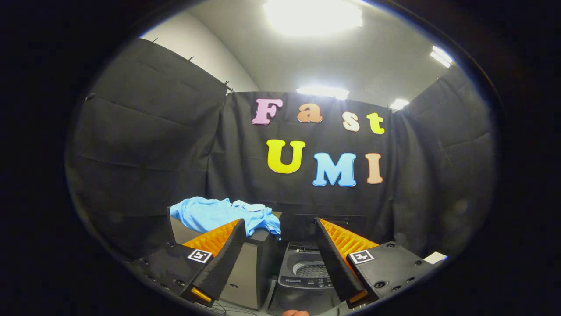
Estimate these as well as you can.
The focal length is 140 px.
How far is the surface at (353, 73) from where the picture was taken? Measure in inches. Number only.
65.7
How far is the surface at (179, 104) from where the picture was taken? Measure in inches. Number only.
27.4
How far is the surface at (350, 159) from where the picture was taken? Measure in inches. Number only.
42.8
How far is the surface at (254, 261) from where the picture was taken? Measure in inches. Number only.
10.9
